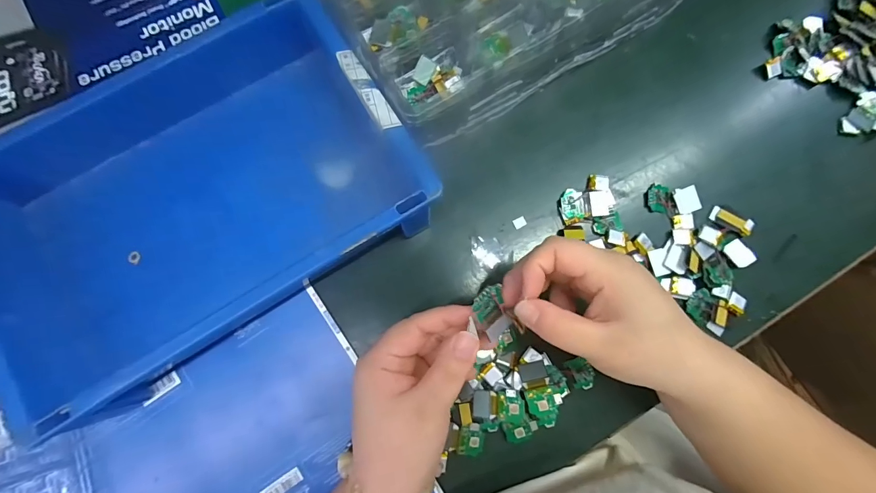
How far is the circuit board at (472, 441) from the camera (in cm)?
28.9
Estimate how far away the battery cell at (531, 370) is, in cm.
29.7
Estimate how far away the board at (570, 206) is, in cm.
32.2
